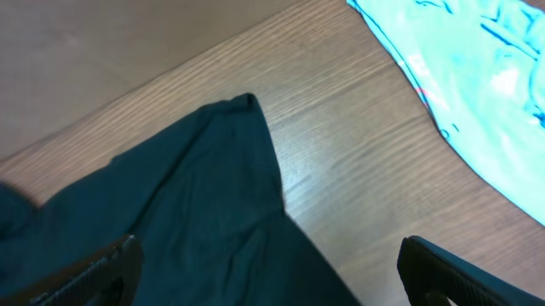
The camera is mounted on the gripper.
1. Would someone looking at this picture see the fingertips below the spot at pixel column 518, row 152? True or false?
True
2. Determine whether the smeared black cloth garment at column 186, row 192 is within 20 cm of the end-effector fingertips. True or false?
False
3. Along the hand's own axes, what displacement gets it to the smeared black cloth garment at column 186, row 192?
Left by 12.4 cm, down by 14.9 cm, forward by 26.7 cm
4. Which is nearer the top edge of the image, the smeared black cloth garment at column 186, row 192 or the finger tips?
The smeared black cloth garment at column 186, row 192
